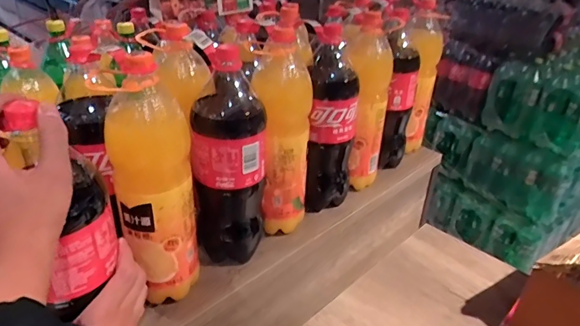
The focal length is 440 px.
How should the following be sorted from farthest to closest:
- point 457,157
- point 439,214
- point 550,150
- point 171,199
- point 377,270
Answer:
point 439,214, point 457,157, point 550,150, point 377,270, point 171,199

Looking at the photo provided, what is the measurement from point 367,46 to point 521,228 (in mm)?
1606

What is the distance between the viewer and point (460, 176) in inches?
84.93

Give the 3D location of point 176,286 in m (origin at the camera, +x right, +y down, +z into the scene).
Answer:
(-0.152, 0.166, 0.583)

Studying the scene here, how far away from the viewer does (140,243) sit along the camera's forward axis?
0.54 metres

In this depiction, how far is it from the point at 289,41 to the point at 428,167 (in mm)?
555

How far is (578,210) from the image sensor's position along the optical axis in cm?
214.5

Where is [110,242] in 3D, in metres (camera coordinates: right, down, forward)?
(-0.183, 0.081, 0.443)

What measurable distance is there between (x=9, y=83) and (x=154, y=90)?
0.35 meters

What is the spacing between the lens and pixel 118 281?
1.428 ft

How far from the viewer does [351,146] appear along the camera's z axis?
0.79m

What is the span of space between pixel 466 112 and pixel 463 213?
55.2cm

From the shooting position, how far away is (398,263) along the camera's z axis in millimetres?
974

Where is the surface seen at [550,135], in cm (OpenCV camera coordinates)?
(105.2, -11.1, 176.0)

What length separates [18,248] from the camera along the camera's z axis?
1.056 feet

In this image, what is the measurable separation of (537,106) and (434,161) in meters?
0.97

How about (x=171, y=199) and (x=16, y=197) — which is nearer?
(x=16, y=197)

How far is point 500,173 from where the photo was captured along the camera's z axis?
2009mm

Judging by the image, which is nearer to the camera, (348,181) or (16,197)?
(16,197)

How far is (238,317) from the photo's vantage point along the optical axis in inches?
26.31

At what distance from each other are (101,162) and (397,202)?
67.6 centimetres

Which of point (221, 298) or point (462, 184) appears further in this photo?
point (462, 184)

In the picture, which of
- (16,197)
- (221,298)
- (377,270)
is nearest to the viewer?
(16,197)
